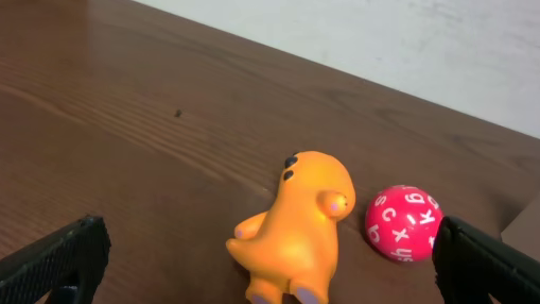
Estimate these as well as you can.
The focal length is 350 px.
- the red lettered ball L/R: Right.
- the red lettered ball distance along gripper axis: 14 cm.
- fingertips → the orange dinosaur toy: 15 cm.
